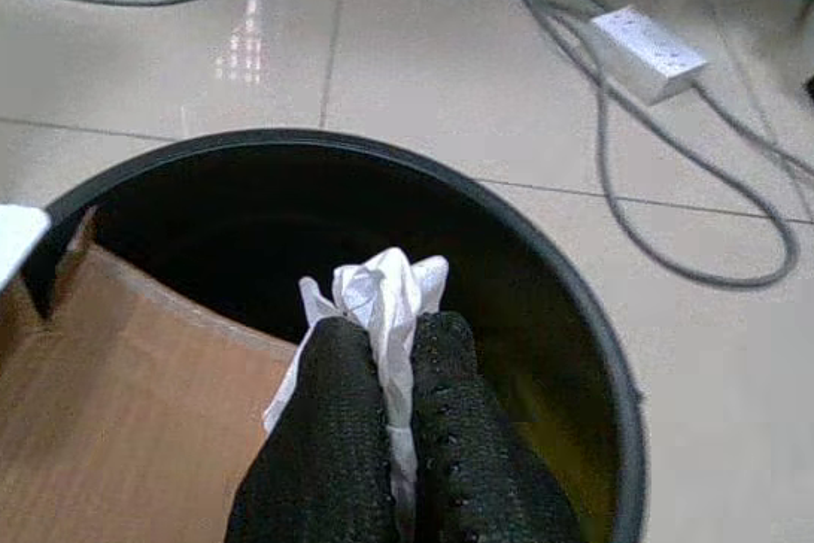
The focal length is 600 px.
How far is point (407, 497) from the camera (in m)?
0.07
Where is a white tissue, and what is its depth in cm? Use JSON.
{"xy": [382, 294], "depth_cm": 8.9}
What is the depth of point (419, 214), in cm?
30.1
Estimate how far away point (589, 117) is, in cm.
75.2
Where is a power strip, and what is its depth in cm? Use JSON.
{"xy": [644, 55], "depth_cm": 77.0}
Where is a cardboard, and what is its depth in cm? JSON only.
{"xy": [51, 488], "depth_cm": 20.6}
